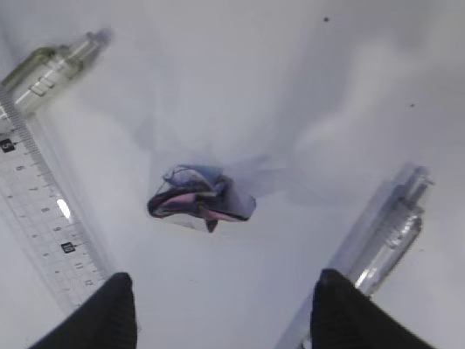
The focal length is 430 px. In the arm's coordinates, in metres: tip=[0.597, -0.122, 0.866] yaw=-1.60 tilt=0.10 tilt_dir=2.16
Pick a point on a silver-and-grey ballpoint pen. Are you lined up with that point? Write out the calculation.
Silver-and-grey ballpoint pen: pixel (394, 229)
Spot straight below the gripper: (228, 202)
Error right in the image ≈ 0.067 m
Error up in the image ≈ -0.015 m
Image right, in the arm's axes = (cos(yaw), sin(yaw)) = (cos(-1.60), sin(-1.60)) = (-0.029, -1.000)
Image up, in the arm's axes = (-sin(yaw), cos(yaw)) = (1.000, -0.029)
Move = error right · image right + error up · image up = 0.067 · (-0.029, -1.000) + (-0.015) · (1.000, -0.029) = (-0.017, -0.067) m
Goal = tip + move = (0.597, -0.122) + (-0.017, -0.067) = (0.580, -0.189) m
Length of the move = √((-0.017)² + (-0.067)²) = 0.069 m
Lined up (within 0.02 m)? 0.069 ≥ 0.02, so no
